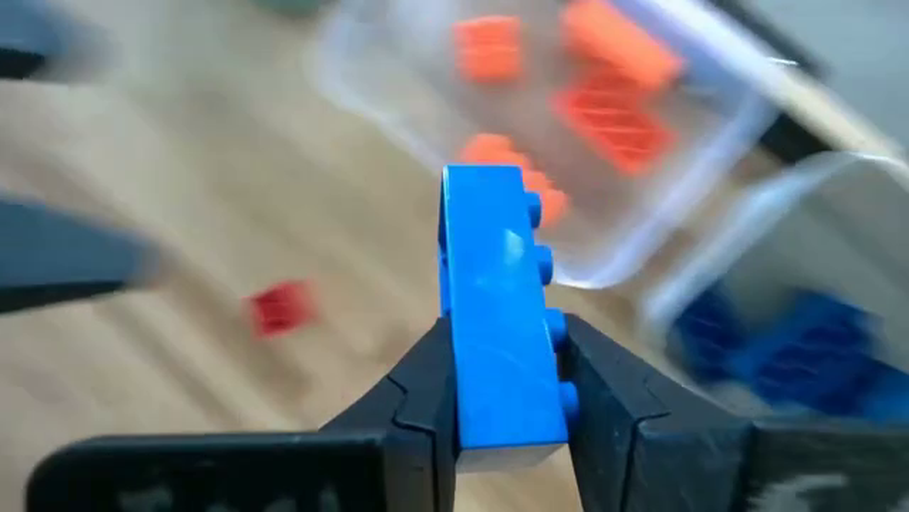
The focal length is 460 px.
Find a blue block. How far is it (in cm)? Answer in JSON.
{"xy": [493, 263], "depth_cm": 9.7}
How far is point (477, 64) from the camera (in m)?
0.284
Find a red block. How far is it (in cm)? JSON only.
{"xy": [281, 305], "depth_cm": 33.4}
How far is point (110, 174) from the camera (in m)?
0.374
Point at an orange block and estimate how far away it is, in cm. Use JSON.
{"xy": [487, 36], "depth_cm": 28.1}
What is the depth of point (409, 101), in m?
0.323
